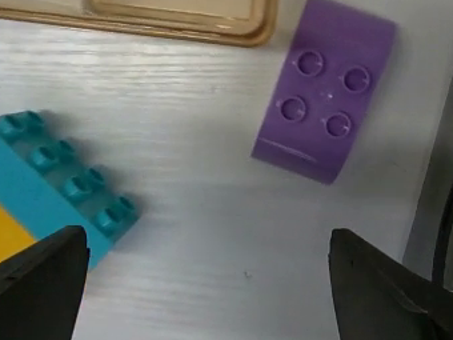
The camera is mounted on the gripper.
### If a gradient fades the image to black at its bottom edge, which of the purple lego seen at (340,51) or the cyan lego seen at (32,171) would be dimmed more?
1) the purple lego
2) the cyan lego
2) the cyan lego

### Treating the picture as a map oriented with south at the top, which is further south: the cyan lego seen at (32,171) or the purple lego seen at (340,51)?
1) the purple lego
2) the cyan lego
1) the purple lego

### In a horizontally flipped copy of this photo, which side of the cyan lego seen at (32,171) would the purple lego seen at (340,51) be on: left or right?
1) left
2) right
1) left

### Within the frame, could more equal-width items be lined up side by side to the left of the cyan lego seen at (32,171) than to its right?
1) no
2) yes
1) no

